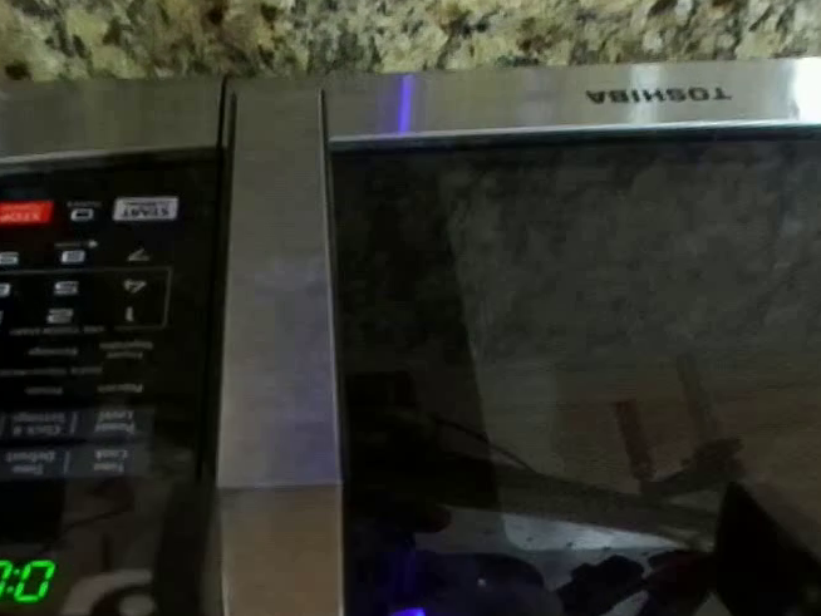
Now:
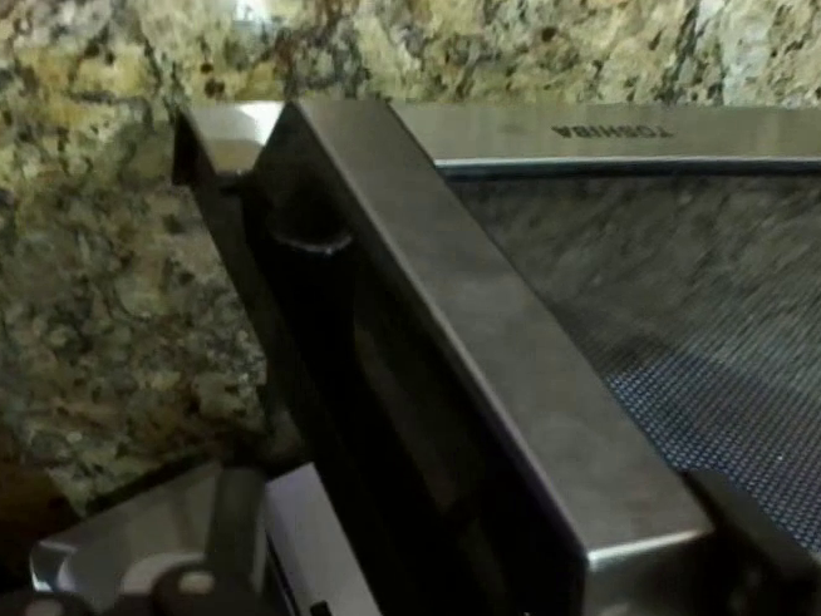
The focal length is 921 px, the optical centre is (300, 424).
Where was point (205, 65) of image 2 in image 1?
out of view
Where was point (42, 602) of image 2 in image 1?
on the gripper
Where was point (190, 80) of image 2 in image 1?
out of view
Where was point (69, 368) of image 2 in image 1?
out of view
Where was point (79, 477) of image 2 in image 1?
[53, 46]
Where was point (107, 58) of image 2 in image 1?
out of view
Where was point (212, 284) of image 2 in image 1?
out of view
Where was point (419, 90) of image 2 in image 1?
out of view
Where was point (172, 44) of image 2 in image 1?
out of view
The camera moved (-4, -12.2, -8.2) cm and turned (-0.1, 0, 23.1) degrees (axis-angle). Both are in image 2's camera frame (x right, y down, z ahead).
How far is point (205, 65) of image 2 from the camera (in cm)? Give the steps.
Match in image 1: out of view, so can't triangulate
Depth ≈ 31.5 cm
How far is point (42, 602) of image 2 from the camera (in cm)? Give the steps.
Match in image 1: it moves with the camera, so can't triangulate
Depth ≈ 11.6 cm
